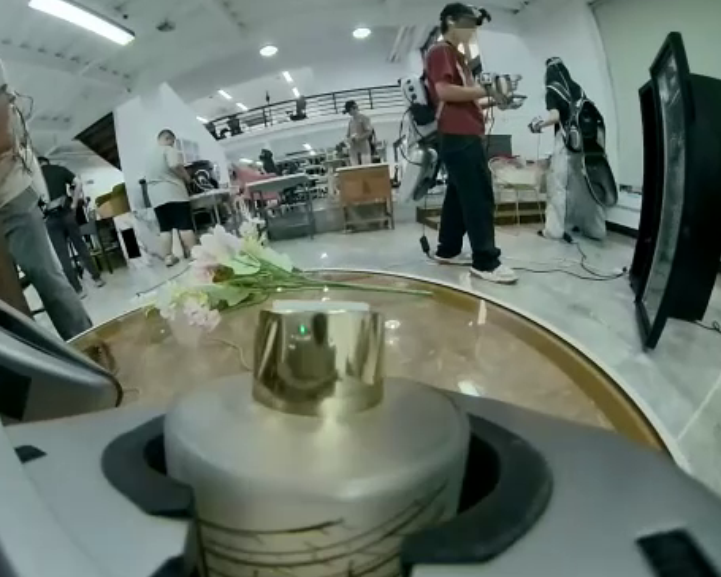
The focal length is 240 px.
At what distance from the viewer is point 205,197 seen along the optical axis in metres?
2.297

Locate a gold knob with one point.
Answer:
(317,354)

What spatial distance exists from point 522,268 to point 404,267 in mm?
737

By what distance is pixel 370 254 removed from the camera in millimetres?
1903

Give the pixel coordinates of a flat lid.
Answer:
(314,424)

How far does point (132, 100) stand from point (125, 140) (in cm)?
62.7

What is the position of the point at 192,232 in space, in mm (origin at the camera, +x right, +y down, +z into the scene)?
(-1941, -641, 2310)

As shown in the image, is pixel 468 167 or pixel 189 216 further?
pixel 189 216

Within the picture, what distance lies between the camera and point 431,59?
3.153 feet

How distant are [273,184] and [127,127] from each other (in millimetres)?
2720

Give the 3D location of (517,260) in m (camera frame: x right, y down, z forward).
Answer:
(1.057, -0.169, 1.494)

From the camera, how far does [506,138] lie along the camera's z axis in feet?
9.280

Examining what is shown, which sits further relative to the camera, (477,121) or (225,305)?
(477,121)

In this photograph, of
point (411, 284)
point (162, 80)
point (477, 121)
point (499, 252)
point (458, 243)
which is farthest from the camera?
point (162, 80)

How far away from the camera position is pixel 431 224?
2.510 meters

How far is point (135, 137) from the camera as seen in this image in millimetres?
2155

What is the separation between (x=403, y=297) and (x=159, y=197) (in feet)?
9.337

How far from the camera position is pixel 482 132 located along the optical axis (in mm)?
1100

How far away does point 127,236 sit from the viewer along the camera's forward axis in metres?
2.203

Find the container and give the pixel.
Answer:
(308, 549)
